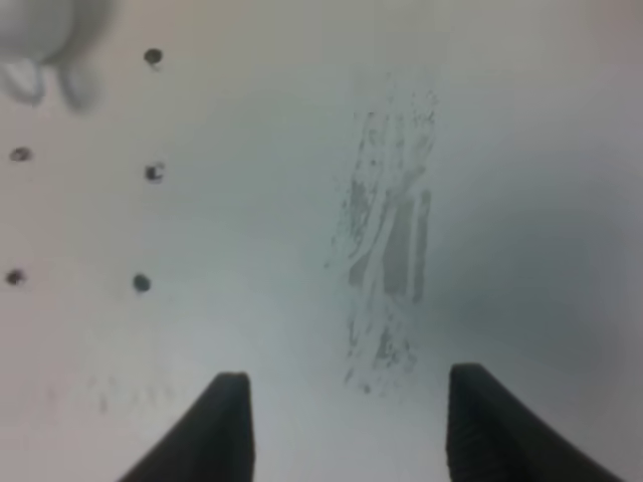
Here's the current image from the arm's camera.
Input: Say how far the tool tip is from the handle located at (21, 75). In millimetres, please. Reply in plain English.
Output: About 335mm straight-line.
